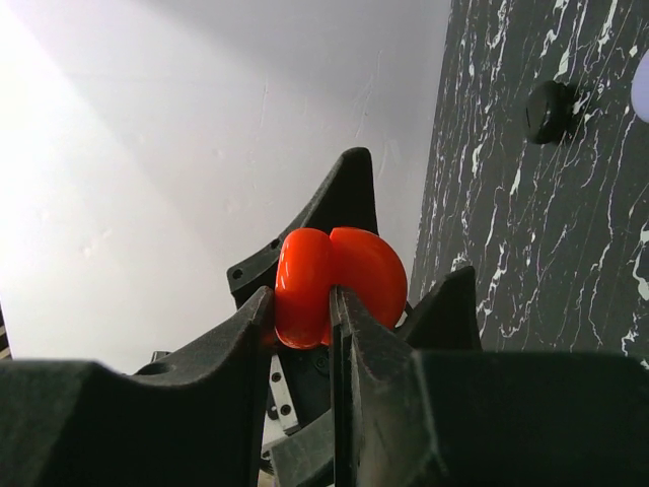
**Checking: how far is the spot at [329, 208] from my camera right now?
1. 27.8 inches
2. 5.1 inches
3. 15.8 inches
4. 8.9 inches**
4.

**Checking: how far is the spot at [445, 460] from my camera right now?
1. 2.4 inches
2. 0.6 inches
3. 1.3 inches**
3.

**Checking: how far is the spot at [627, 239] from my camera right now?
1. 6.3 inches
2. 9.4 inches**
2.

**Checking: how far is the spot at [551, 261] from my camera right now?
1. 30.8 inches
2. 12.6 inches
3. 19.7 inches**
2.

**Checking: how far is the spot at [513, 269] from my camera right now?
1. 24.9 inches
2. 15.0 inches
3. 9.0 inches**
2.

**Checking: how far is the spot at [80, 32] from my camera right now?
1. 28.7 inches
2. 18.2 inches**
1.

